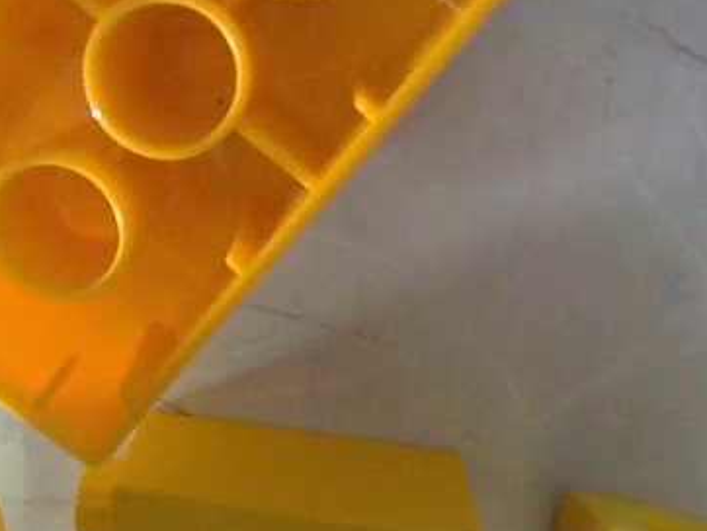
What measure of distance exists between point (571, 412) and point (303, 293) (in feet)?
0.111

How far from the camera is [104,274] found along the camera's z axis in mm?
64

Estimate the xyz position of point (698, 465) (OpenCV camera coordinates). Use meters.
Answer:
(0.040, 0.023, 0.094)

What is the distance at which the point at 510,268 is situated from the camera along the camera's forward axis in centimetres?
8.5

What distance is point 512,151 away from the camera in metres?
0.081

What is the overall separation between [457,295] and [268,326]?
0.021 metres

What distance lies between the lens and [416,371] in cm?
8.9

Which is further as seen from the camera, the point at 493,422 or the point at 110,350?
the point at 493,422

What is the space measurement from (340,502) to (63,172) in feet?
0.144

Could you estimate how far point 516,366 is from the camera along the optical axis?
3.52 inches

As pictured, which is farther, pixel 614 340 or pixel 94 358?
pixel 614 340

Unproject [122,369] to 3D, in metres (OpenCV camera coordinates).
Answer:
(-0.020, 0.009, 0.066)

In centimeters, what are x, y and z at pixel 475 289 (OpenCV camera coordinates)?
(1.3, 0.3, 8.6)

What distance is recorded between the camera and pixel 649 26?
77 millimetres

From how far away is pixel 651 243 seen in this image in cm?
8.5

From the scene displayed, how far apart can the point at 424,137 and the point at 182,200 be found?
27 millimetres

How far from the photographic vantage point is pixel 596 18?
0.252 feet

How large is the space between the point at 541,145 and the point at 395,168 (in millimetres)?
15

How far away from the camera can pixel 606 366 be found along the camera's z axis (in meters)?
0.090
